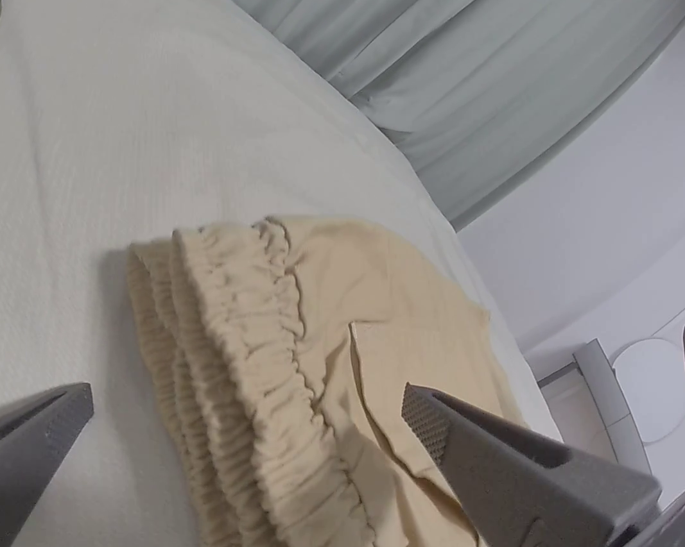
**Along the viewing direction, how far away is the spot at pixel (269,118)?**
29.2 centimeters

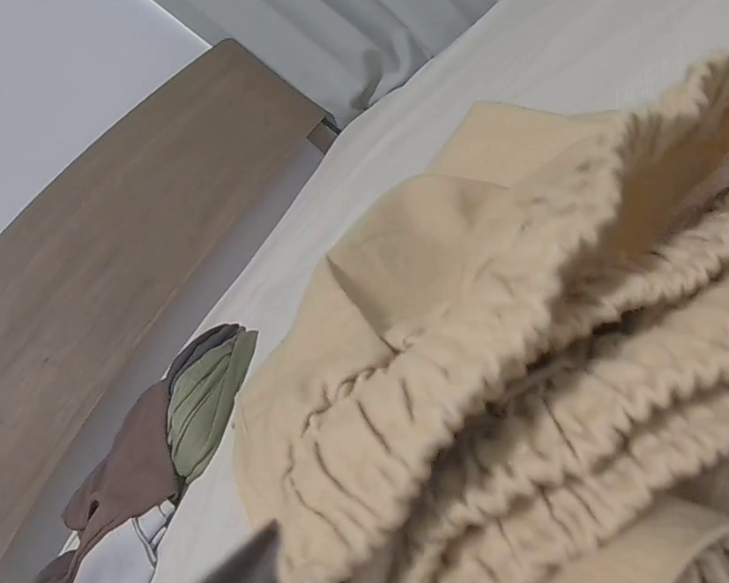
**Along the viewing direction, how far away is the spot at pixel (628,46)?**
24.8 centimeters

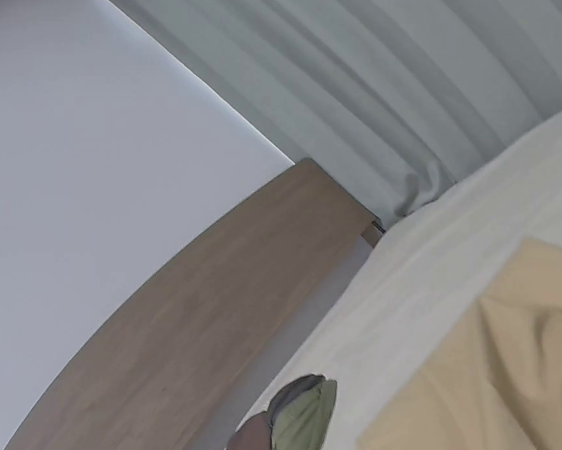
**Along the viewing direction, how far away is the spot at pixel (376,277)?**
84.8 centimeters

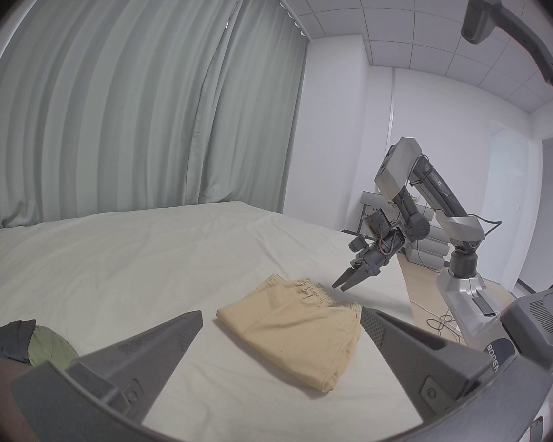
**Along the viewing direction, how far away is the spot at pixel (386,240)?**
36.8 centimeters

